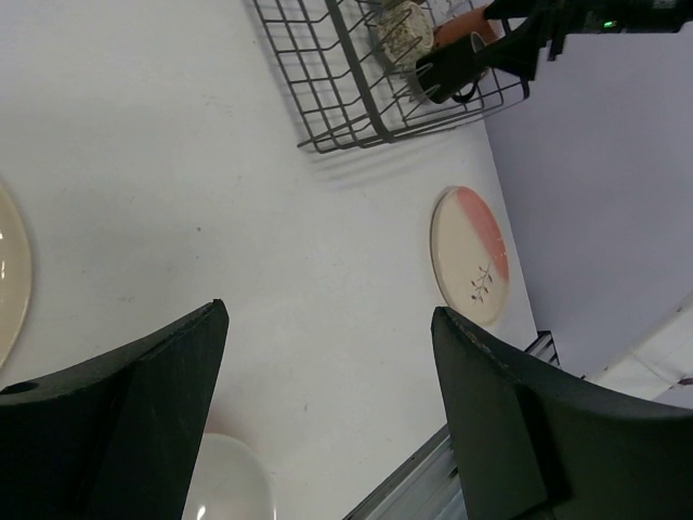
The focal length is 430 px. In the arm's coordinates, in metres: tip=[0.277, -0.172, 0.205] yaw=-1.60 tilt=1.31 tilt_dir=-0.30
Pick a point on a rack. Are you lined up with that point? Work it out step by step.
Rack: at (321, 46)
Spot straight below the gripper: (131, 350)
Gap right in the picture ~ 0.139 m
Gap up in the picture ~ 0.343 m
Picture right, in the arm's axes = (cos(yaw), sin(yaw)) = (cos(-1.60), sin(-1.60)) = (-0.029, -1.000)
Picture up, in the arm's axes = (-sin(yaw), cos(yaw)) = (1.000, -0.029)
Move = gap right * picture right + gap up * picture up = 0.139 * (-0.029, -1.000) + 0.343 * (1.000, -0.029) = (0.339, -0.149) m
Target = tip + move = (0.277, -0.172) + (0.339, -0.149) = (0.616, -0.321) m
Length of the move = sqrt(0.339**2 + (-0.149)**2) = 0.370 m
Lined up (within 0.02 m)? 0.370 >= 0.02, so no
